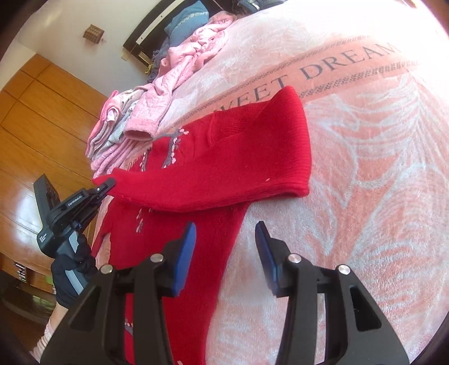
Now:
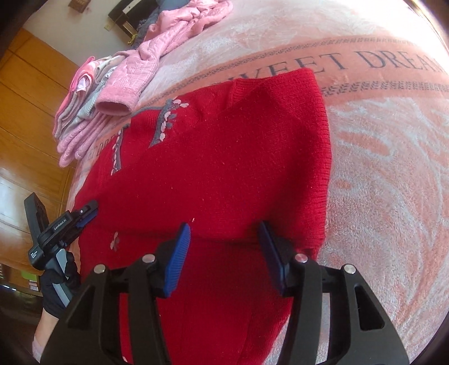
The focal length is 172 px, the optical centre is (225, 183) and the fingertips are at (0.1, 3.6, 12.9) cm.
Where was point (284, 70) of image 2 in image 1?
[245, 101]
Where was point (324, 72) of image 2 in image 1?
[269, 95]
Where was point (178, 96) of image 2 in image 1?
[183, 126]
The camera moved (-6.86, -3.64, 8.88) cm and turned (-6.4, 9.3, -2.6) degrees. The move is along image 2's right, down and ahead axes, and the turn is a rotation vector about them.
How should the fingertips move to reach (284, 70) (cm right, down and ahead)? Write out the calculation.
Same point in image 1: (245, 101)
Lens distortion: too large to triangulate
Estimated depth ~ 15.8 cm
Right of the camera ~ 6.8 cm
Down from the camera ~ -13.0 cm
Offset = (right, down, depth) - fingertips = (6.8, -13.0, 15.8) - (0.1, 3.6, 12.9) = (6.7, -16.6, 2.9) cm
If I closed now, would that point be between the fingertips? no
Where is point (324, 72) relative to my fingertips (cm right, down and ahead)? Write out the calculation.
Same point in image 1: (269, 95)
Lens distortion: too large to triangulate
Estimated depth ~ 13.1 cm
Right of the camera ~ 10.5 cm
Down from the camera ~ -11.9 cm
Offset = (right, down, depth) - fingertips = (10.5, -11.9, 13.1) - (0.1, 3.6, 12.9) = (10.4, -15.5, 0.2) cm
If I closed now, would that point be between the fingertips? no
